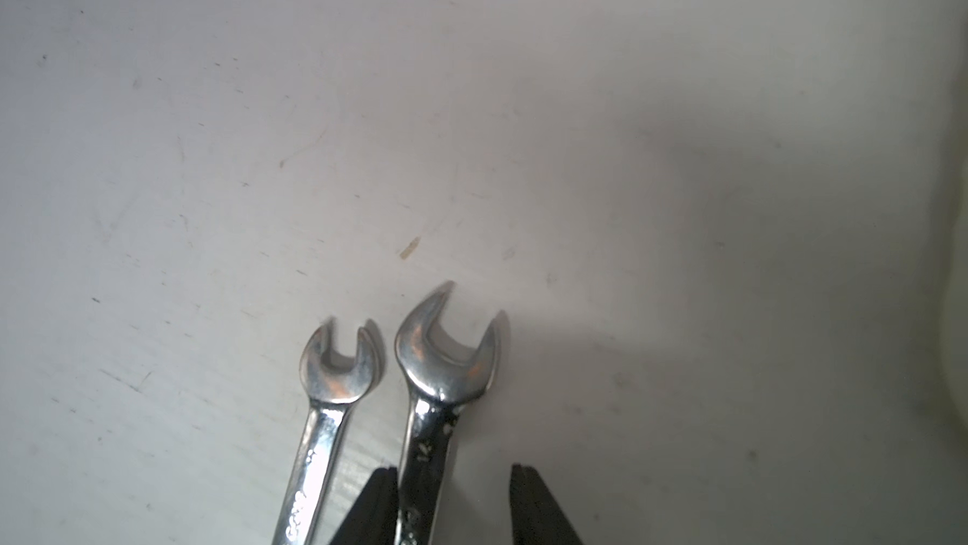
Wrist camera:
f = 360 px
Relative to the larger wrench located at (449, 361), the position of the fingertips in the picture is lower.
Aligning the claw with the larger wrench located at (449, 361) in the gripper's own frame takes 0.001 metres to the left and 0.022 metres up.
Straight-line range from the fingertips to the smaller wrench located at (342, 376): 0.041 metres.
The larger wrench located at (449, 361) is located 0.030 metres from the end effector's fingertips.
